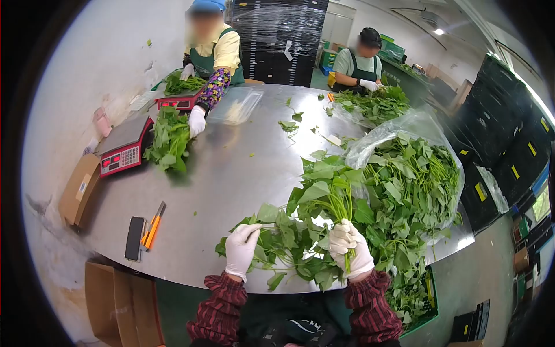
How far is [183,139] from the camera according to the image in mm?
592

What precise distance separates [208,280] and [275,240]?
23.8 cm

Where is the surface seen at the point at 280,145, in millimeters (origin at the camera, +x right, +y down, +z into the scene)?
(-57, -162, 773)

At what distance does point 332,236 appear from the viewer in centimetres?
34.1

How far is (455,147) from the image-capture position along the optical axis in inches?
34.29

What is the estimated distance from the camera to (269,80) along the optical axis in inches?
89.48

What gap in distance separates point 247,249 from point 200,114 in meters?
0.633

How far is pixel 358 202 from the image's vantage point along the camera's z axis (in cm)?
54.0

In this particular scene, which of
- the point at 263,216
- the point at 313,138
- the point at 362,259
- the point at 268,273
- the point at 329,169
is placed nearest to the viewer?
the point at 362,259

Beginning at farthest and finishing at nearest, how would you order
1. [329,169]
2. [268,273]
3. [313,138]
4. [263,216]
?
[313,138], [263,216], [268,273], [329,169]

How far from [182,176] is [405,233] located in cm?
86.9

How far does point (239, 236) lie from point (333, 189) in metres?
0.232

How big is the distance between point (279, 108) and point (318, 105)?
27.1 centimetres

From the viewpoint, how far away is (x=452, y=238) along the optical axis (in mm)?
608

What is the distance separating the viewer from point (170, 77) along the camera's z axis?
2.414 ft

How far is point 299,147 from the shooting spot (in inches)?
31.21

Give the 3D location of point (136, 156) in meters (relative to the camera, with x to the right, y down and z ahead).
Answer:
(-0.722, -0.118, 0.568)

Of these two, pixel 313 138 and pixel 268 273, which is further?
pixel 313 138

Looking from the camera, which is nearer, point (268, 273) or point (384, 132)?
point (268, 273)

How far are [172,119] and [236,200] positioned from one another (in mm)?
479

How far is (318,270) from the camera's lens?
466mm

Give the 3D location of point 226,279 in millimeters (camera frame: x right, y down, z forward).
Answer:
(-143, 206, 317)

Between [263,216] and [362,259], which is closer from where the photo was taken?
[362,259]
